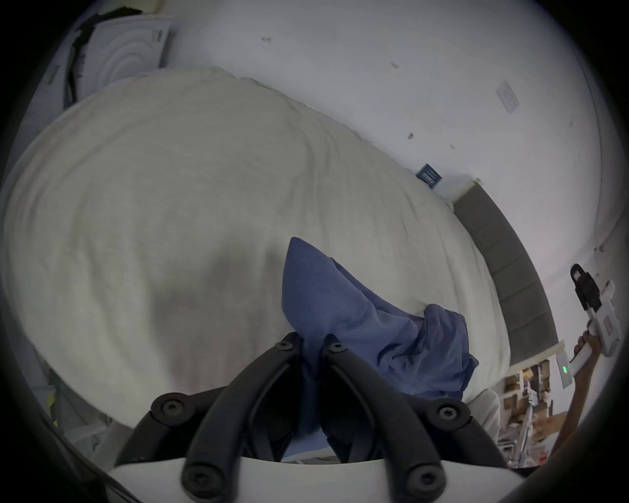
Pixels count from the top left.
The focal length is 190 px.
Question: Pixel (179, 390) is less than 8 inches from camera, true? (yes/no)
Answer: yes

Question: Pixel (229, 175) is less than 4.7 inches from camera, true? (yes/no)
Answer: no

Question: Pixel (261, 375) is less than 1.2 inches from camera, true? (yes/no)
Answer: no

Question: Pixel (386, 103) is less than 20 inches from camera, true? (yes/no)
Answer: no

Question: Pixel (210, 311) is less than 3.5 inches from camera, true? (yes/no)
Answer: no

